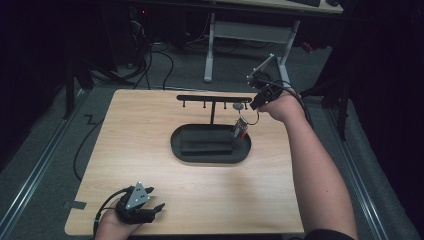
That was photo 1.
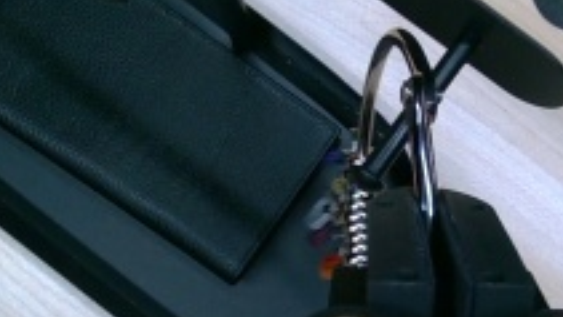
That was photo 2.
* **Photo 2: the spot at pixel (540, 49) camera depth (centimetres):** 11.8
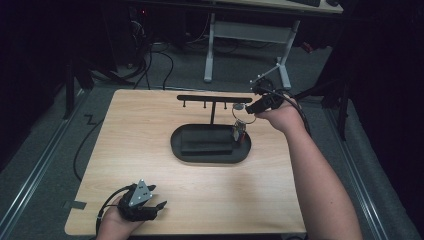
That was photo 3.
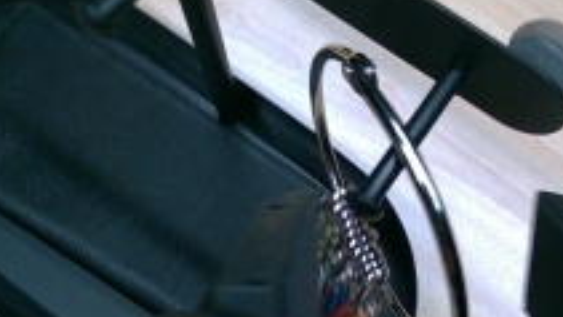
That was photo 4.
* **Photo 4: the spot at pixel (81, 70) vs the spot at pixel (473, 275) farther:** spot at pixel (81, 70)
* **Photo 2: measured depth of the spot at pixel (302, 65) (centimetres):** 31.6
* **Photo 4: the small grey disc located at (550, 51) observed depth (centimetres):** 32.5
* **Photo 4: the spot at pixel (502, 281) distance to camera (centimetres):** 28.7
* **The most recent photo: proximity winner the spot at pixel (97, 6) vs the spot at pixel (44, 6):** spot at pixel (97, 6)
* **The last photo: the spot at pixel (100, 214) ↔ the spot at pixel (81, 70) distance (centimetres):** 8.0
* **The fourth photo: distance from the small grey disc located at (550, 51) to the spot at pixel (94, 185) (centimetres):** 26.2
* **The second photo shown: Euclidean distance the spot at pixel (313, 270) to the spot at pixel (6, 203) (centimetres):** 15.9
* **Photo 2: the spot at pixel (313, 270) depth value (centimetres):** 30.0
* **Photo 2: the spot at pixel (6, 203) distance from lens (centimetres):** 31.8
